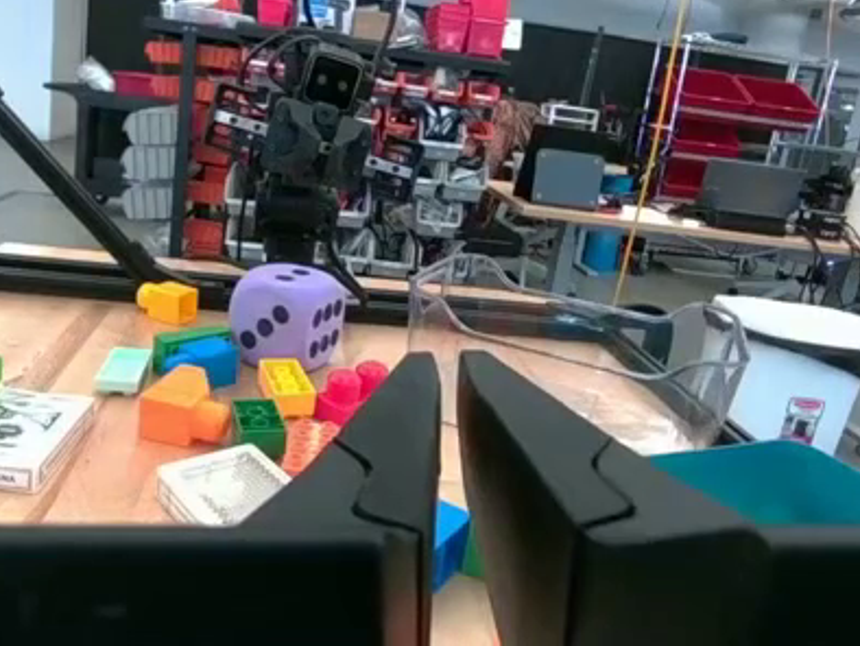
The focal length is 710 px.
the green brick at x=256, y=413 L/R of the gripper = Left
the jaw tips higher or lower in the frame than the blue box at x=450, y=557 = Higher
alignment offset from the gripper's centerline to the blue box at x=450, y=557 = Right: 3.0 centimeters and down: 23.1 centimeters
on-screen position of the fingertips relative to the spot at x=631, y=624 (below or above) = Above
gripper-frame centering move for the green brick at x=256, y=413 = Left: 9.5 centimeters and down: 22.5 centimeters
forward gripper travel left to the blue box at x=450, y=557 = 20.2 centimeters
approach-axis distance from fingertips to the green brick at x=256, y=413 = 33.2 centimeters
